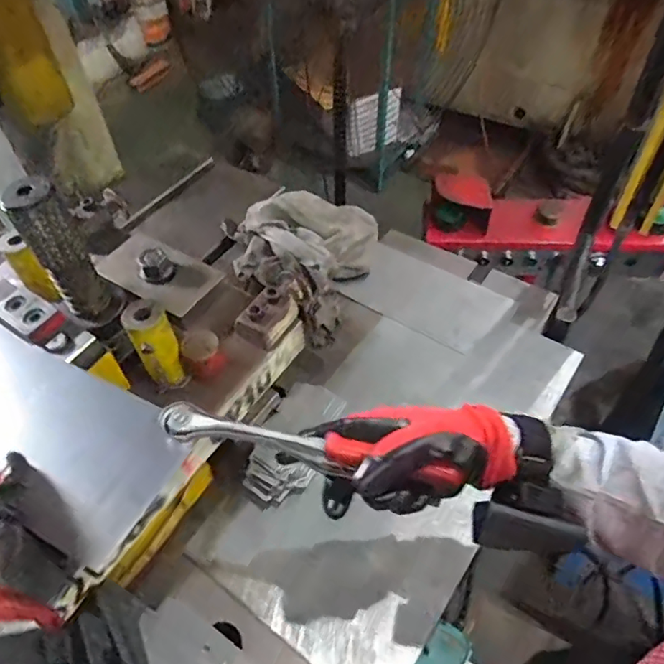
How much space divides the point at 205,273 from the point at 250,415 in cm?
18.1

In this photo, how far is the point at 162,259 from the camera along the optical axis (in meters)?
0.629

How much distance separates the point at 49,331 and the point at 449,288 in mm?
562

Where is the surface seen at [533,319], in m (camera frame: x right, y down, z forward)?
(0.295, -0.019, 0.794)

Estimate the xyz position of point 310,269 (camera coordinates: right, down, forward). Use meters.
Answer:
(-0.033, -0.096, 0.818)

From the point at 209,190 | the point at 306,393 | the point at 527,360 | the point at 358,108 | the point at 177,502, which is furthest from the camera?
the point at 358,108

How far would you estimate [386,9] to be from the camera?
2.244 meters

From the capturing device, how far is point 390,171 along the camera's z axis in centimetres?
284.2

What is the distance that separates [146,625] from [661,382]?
1.985m

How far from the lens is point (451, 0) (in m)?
2.255

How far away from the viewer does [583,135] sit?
2.432m

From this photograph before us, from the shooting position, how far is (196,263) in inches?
25.41

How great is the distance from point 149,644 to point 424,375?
457 millimetres

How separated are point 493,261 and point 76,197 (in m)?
0.947

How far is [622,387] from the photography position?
1.967 metres

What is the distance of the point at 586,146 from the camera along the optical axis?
2.510 m

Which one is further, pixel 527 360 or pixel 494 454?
pixel 527 360

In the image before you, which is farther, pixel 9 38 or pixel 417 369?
pixel 417 369

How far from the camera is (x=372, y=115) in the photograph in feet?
7.868

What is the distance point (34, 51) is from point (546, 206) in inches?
47.03

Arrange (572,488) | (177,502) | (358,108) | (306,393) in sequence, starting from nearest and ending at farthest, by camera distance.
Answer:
(572,488), (177,502), (306,393), (358,108)

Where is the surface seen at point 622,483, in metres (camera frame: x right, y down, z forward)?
(0.201, 0.105, 0.376)
